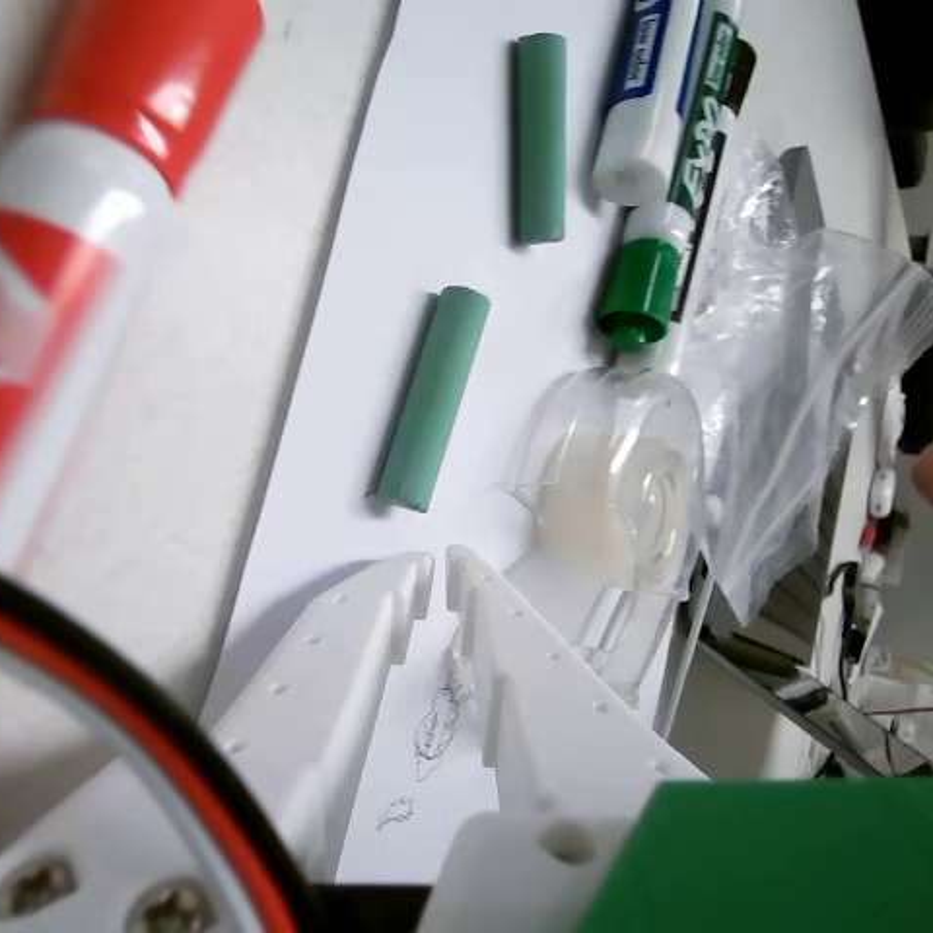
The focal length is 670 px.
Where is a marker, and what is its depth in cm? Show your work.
Position in the image: (642, 135)
Edge pixels: (615, 93), (684, 107)
Span in the image = √((684 − 615)² + (107 − 93)²) = 70 px
Actual span ≈ 1.7 cm
Depth = focal length × actual span ÷ span in the image = 670 × 1.7 ÷ 70 = 16.3 cm
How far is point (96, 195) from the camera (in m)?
0.067
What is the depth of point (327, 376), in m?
0.111
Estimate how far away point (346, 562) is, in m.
0.120
